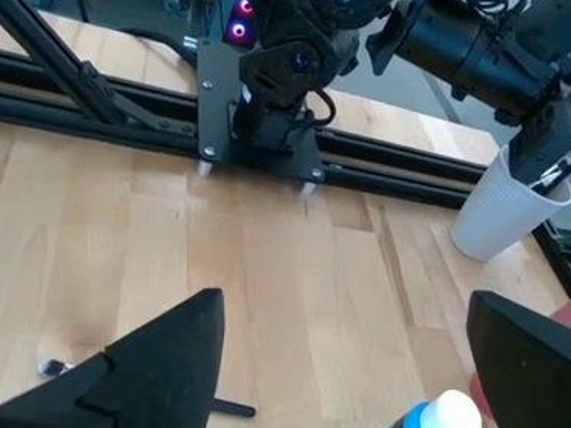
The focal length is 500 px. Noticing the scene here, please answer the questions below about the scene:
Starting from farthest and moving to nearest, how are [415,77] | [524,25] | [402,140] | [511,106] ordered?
[415,77] > [402,140] > [511,106] > [524,25]

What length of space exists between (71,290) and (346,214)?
26.8cm

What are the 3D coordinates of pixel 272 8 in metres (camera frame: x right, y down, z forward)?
(-0.010, -0.163, 0.399)

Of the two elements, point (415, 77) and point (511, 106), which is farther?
point (415, 77)

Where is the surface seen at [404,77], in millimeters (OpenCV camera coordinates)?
(689, -787, 2871)

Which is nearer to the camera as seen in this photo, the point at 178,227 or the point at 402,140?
the point at 178,227

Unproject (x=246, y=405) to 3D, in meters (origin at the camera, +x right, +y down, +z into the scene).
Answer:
(-0.026, 0.128, 0.332)

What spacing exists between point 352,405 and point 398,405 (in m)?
0.04

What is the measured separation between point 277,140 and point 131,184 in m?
0.14

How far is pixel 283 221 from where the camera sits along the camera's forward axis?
463 mm

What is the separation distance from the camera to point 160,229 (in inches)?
16.00

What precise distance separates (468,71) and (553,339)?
1.122 feet

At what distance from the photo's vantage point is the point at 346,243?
0.47m

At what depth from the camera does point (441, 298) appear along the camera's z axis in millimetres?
470

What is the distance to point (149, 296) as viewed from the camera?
36.1 centimetres

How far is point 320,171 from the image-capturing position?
0.49 metres

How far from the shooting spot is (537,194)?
45.4 cm

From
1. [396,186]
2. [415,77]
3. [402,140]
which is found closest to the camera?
[396,186]

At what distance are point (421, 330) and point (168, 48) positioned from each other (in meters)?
0.42

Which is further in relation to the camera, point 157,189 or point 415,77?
point 415,77

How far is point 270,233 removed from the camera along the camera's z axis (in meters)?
0.45

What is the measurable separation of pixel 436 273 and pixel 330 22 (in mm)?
261

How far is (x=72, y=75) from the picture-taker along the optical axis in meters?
0.40
